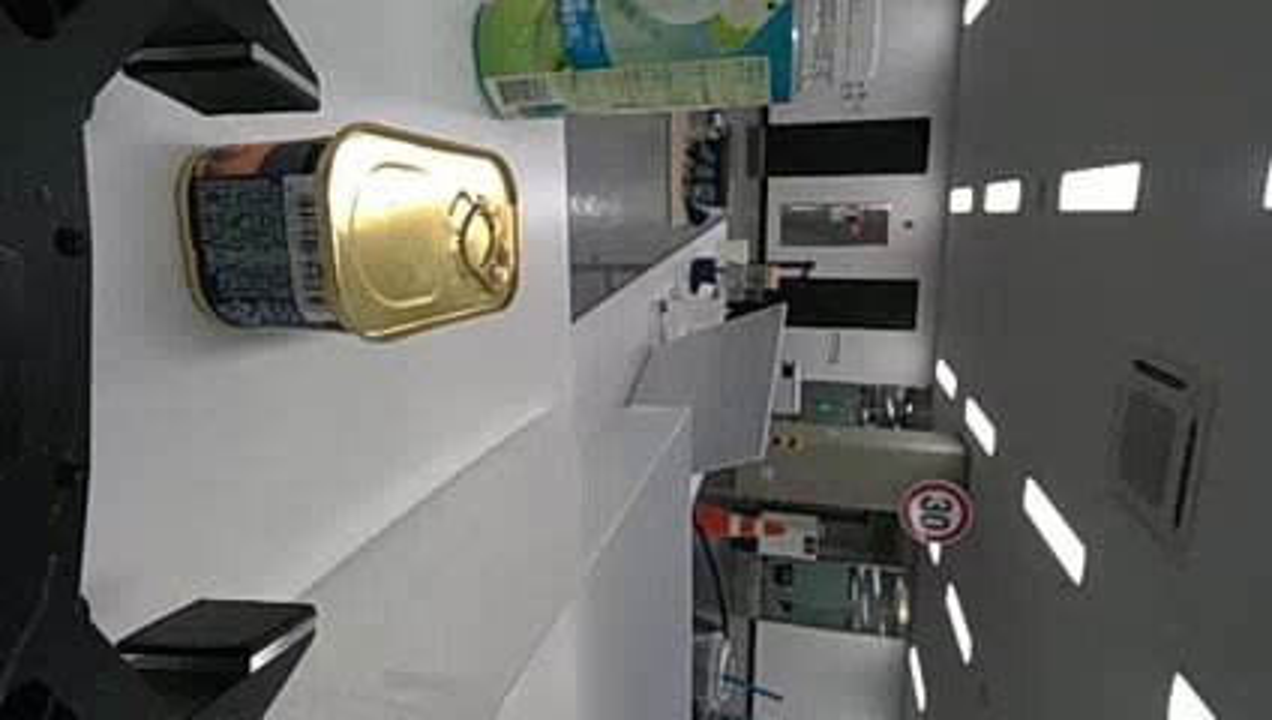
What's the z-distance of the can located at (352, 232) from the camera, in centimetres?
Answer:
16.0
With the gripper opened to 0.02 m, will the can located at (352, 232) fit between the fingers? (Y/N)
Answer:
N
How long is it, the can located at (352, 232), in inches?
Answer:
4.2
